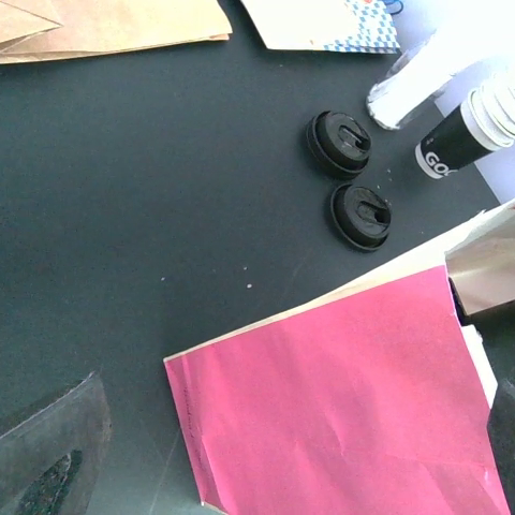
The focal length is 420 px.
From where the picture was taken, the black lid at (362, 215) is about 486mm away.
